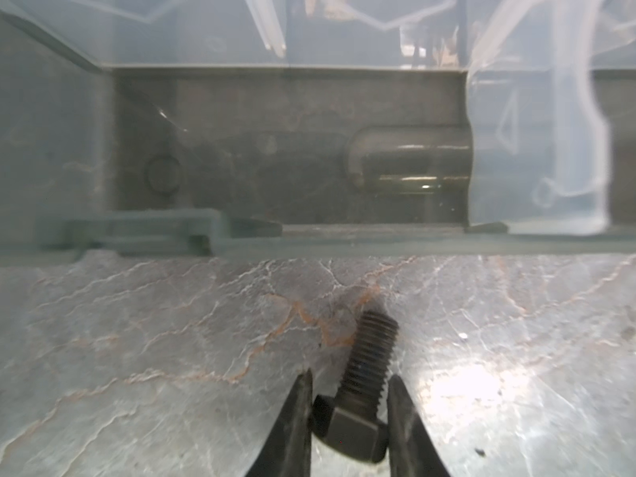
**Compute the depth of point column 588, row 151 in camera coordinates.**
Point column 588, row 151 sits about 1.8 inches away.

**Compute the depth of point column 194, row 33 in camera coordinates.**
Point column 194, row 33 sits about 3.5 inches away.

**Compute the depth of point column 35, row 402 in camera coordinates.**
Point column 35, row 402 sits about 4.8 inches away.

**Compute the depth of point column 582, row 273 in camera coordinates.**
Point column 582, row 273 sits about 3.8 inches away.

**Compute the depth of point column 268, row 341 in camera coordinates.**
Point column 268, row 341 sits about 4.4 inches away.

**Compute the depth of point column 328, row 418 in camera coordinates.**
Point column 328, row 418 sits about 3.2 inches away.

